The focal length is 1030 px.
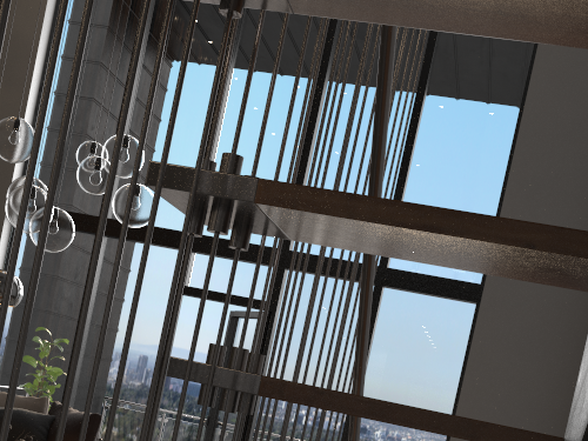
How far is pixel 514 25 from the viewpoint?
1175mm

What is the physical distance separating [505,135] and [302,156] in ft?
5.53

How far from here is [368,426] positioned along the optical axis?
8.70 metres

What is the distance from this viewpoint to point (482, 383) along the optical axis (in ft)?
27.4

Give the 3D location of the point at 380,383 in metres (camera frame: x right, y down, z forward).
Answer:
(0.74, 1.38, 8.76)

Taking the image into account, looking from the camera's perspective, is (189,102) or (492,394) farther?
(189,102)

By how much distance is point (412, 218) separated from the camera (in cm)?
120

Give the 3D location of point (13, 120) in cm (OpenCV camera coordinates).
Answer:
(-147, -51, 552)

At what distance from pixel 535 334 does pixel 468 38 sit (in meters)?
2.58

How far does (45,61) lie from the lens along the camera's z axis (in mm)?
9785

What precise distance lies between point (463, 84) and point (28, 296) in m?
8.57

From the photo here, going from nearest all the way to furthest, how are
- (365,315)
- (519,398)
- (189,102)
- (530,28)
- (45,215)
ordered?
(45,215)
(530,28)
(365,315)
(519,398)
(189,102)

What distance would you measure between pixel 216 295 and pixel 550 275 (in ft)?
25.7

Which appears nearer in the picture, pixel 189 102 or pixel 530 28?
pixel 530 28

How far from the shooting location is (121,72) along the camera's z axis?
32.0ft

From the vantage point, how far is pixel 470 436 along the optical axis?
1367 mm

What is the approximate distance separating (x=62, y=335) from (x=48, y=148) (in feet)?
5.70

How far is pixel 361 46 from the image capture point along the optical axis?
30.7 feet

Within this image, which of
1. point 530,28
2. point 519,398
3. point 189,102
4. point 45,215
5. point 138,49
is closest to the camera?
point 45,215

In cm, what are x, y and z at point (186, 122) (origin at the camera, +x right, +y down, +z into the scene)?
(-97, -85, 953)

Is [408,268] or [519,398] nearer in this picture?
[519,398]

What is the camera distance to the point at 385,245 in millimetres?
1341

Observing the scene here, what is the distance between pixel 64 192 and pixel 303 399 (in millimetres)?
8489
